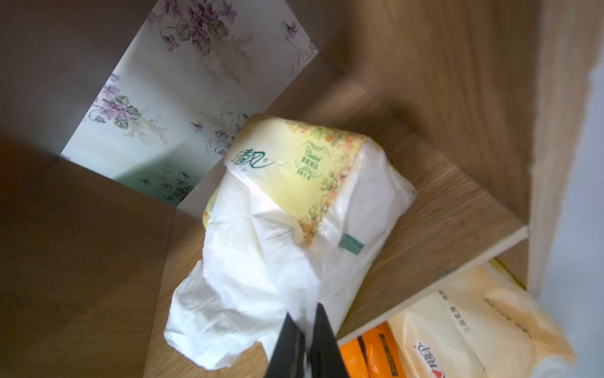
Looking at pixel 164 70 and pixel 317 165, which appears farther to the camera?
pixel 164 70

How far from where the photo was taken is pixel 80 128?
401 mm

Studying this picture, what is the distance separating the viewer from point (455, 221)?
0.100 metres

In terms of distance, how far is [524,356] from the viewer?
14.4 cm

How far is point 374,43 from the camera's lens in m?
0.106

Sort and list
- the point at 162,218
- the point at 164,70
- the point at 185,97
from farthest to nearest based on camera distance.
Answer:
the point at 185,97 > the point at 164,70 > the point at 162,218

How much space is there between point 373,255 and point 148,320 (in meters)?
0.253

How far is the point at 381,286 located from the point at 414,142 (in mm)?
77

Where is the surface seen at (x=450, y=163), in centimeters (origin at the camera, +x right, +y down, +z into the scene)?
(7.4, -1.2, 11.2)

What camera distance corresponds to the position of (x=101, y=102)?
0.374 m

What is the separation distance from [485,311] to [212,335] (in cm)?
18.0

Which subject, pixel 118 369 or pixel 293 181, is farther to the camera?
pixel 118 369

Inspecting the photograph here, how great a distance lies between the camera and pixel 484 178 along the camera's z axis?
9.1 centimetres

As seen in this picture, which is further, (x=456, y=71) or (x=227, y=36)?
(x=227, y=36)

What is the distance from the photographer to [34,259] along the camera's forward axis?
0.195 meters

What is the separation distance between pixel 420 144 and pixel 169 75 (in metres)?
0.386

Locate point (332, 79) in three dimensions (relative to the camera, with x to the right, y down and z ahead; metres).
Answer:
(0.029, -0.099, 0.216)

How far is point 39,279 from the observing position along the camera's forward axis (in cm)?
19.0

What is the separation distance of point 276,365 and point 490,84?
90 mm

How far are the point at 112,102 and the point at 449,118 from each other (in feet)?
1.610

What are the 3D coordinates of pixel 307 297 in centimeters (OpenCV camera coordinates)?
(0.2, 3.4, 7.4)

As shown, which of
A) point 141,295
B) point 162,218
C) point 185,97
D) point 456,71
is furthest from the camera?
point 185,97

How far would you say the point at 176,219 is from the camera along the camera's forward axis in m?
0.324
